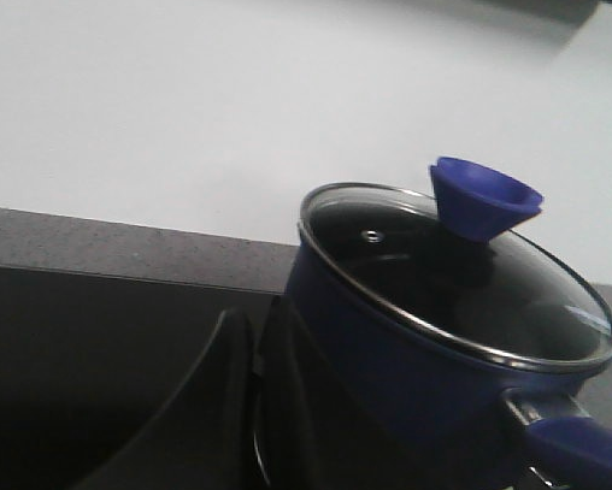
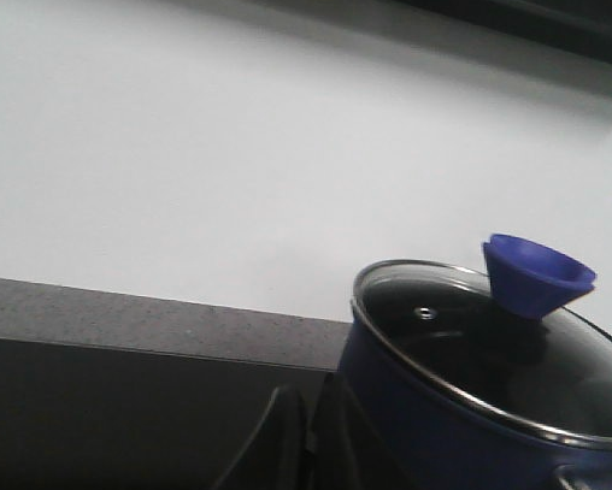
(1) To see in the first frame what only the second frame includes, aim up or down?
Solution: up
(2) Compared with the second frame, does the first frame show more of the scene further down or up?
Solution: down
